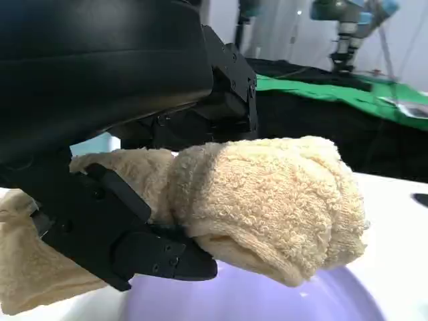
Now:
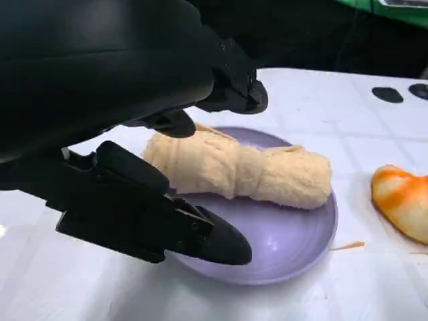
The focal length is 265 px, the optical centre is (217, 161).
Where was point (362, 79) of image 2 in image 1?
[399, 184]
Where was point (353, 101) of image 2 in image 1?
[393, 205]
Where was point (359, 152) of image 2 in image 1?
[414, 269]
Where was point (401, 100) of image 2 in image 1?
out of view
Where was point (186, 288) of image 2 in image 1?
out of view
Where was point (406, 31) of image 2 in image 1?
out of view
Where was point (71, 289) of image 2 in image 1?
out of view
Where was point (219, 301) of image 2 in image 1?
out of view
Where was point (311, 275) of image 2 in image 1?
out of view
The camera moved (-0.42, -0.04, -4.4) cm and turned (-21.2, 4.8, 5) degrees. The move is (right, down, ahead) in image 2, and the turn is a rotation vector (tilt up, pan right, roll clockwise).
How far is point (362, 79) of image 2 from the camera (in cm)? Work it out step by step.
In image 1: (399, 184)
Lens distortion: small
Without the rotation = (399, 184) rotated by (21.2, -4.8, -5) degrees = (373, 70)
Disparity in x = 373 − 362 = 11 px
Pixels from centre = 373 − 217 = 156 px
Depth = (focal length × move right − pixels from centre × move ahead) / disparity = (265 × (-0.42) − 156 × (-4.4)) / 11 = (-111.3 − (-686.4)) / 11 = 575.1 / 11 = 52.3 cm
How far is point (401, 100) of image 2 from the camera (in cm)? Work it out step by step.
In image 1: out of view, so can't triangulate
Depth ≈ 47.1 cm
